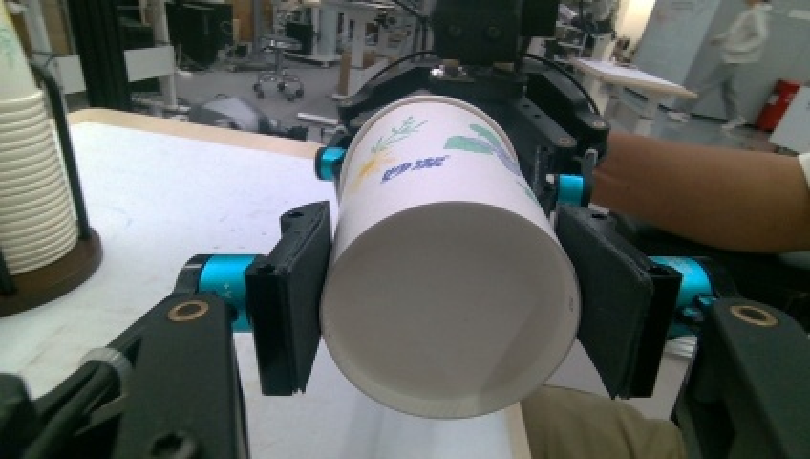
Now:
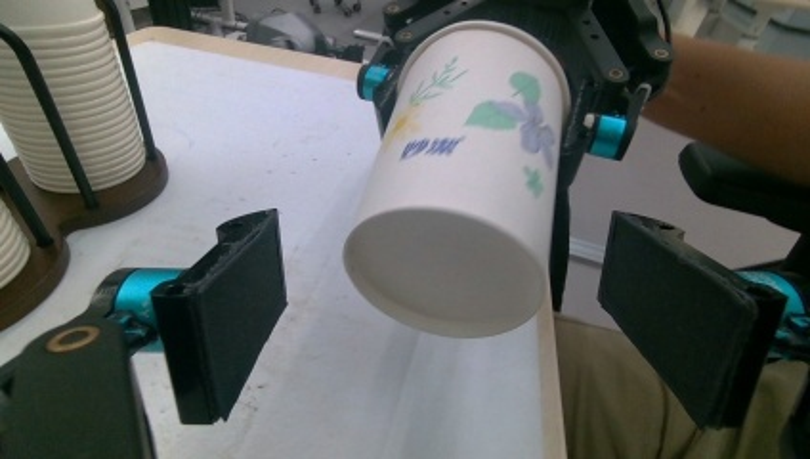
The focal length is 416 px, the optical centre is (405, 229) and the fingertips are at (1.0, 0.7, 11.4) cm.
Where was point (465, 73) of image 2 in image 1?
[426, 122]
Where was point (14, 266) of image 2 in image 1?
out of view
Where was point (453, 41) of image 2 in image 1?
[404, 109]
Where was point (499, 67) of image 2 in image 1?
[457, 119]
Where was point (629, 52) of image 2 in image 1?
[570, 127]
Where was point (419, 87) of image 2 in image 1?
[379, 140]
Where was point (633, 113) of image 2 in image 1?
[586, 173]
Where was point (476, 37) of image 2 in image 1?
[427, 105]
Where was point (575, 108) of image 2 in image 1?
[536, 167]
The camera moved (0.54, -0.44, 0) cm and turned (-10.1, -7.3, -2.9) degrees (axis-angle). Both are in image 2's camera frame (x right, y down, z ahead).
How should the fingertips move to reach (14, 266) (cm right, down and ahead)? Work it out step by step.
In image 1: out of view, so can't triangulate
Estimated depth ≈ 22.7 cm
Right of the camera ≈ -21.6 cm
Down from the camera ≈ 2.1 cm
Offset = (right, down, depth) − fingertips = (-21.6, 2.1, 22.7) − (1.0, 0.7, 11.4) = (-22.6, 1.4, 11.3) cm
Would closing now pinch that exact spot? no
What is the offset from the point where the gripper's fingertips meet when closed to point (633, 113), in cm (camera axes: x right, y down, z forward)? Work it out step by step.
In image 1: (586, 173)
Lens distortion: too large to triangulate
Estimated depth ≈ 15.4 cm
Right of the camera = (x − centre x) × depth ÷ focal length = (633 − 405) × 15.4 ÷ 416 = 8.4 cm
Down from the camera = (y − centre y) × depth ÷ focal length = (113 − 229) × 15.4 ÷ 416 = -4.3 cm
Offset = (right, down, depth) − fingertips = (8.4, -4.3, 15.4) − (1.0, 0.7, 11.4) = (7.4, -5.0, 4.0) cm
Would closing now pinch that exact spot? no
